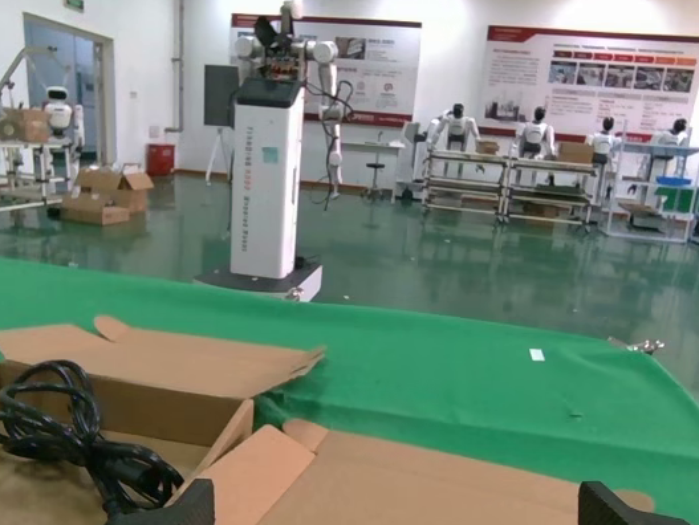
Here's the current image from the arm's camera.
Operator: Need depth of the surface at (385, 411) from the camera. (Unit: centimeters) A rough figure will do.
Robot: Roughly 53 cm from the viewpoint.
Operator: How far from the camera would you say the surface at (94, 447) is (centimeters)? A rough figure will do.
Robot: Roughly 36 cm.
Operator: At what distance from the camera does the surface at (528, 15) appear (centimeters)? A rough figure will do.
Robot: Roughly 623 cm from the viewpoint.
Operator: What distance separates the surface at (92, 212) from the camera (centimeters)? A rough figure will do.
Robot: I'd estimate 463 cm.
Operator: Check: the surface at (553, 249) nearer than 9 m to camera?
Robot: Yes.
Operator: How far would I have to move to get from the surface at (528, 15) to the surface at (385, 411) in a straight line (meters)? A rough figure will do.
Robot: ~6.83 m
